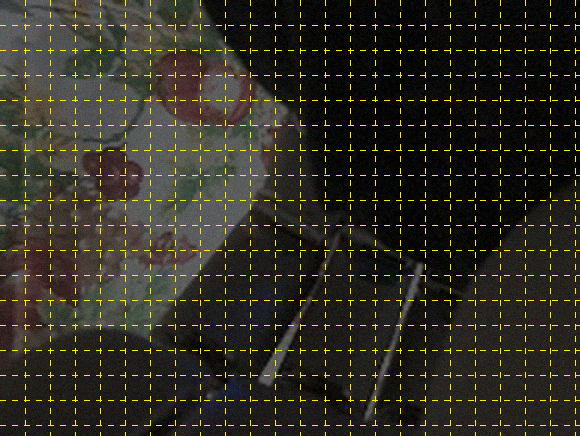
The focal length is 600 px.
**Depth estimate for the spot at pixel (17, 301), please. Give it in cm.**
approximately 61.6 cm

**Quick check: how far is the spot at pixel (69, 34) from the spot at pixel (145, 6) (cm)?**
approximately 6.0 cm

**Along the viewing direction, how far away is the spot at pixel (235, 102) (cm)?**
approximately 61.9 cm

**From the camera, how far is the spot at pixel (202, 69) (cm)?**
approximately 59.1 cm

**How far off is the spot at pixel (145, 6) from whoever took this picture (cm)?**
approximately 57.8 cm

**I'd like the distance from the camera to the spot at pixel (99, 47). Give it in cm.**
approximately 58.2 cm

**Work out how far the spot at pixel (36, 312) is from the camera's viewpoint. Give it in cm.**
approximately 61.6 cm

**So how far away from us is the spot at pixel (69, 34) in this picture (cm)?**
approximately 58.0 cm

